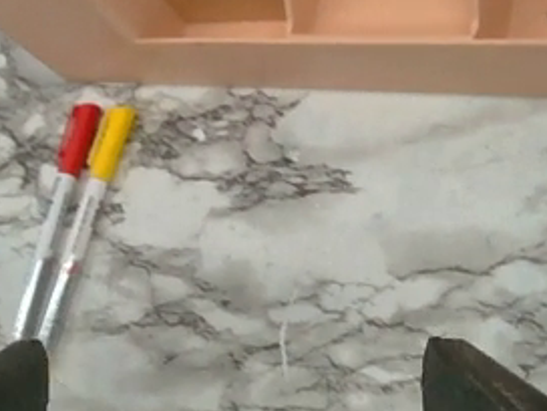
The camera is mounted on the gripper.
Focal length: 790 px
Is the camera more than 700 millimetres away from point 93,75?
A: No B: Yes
A
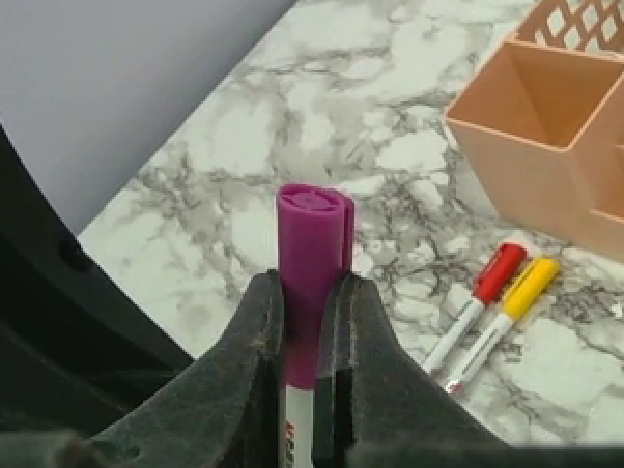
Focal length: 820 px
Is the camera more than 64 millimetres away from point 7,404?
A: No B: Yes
B
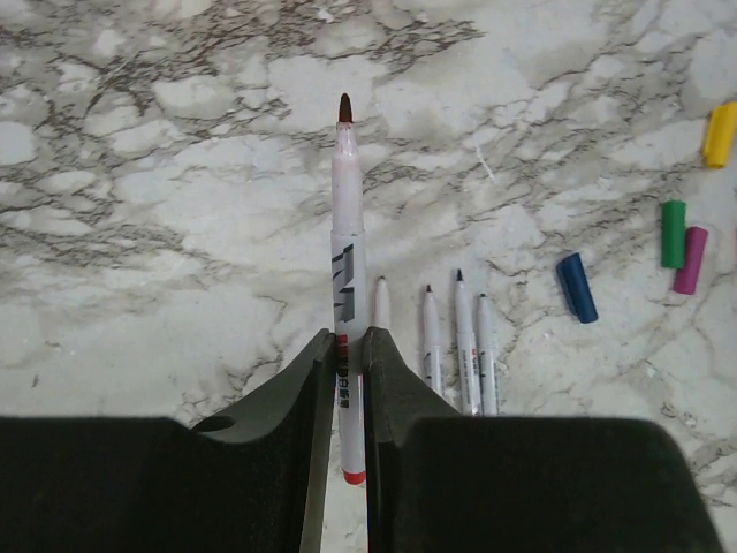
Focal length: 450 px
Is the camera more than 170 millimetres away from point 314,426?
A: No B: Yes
A
